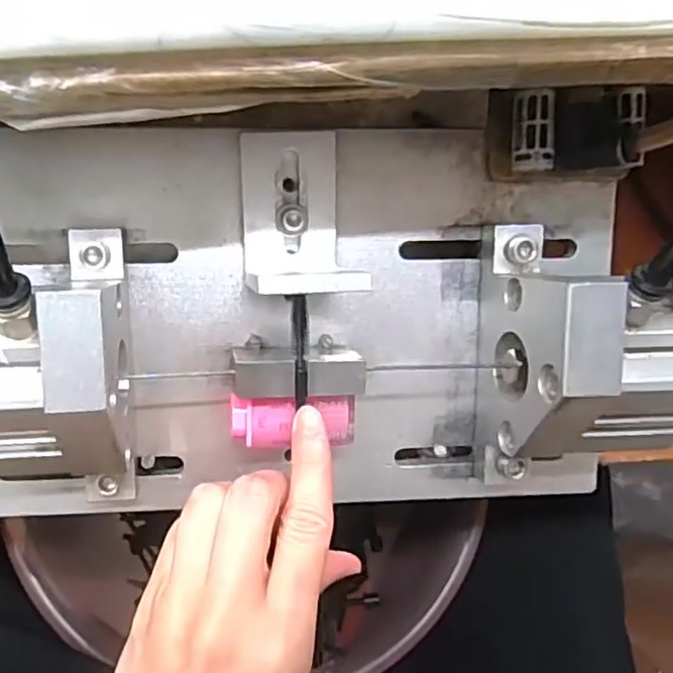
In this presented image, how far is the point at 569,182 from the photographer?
0.28m

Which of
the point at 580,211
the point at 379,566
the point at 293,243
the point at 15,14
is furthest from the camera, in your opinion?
the point at 379,566

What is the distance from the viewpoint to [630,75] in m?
0.20

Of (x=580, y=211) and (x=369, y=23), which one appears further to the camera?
(x=580, y=211)

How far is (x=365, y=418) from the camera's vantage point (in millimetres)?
281

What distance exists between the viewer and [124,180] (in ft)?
0.80

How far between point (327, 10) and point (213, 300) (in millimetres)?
123

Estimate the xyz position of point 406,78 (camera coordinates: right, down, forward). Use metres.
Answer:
(0.019, -0.074, 0.187)

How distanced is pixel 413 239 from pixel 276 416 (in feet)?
0.30

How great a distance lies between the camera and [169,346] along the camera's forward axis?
0.846 feet

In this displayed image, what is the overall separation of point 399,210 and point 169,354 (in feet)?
0.37

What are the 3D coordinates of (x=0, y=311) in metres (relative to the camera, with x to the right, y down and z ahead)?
(-0.101, -0.008, 0.182)

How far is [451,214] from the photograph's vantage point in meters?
0.27

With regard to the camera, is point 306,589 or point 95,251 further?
point 95,251

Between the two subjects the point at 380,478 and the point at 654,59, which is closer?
the point at 654,59

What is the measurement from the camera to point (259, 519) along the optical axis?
8.33 inches

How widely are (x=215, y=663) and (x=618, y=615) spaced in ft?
1.25

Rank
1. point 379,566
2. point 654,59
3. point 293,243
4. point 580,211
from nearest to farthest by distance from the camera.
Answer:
point 654,59 → point 293,243 → point 580,211 → point 379,566

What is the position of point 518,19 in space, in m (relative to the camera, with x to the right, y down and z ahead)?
(0.047, -0.084, 0.178)

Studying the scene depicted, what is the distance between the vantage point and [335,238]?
0.856 ft

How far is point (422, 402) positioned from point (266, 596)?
114mm

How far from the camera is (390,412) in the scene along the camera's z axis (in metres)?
0.28
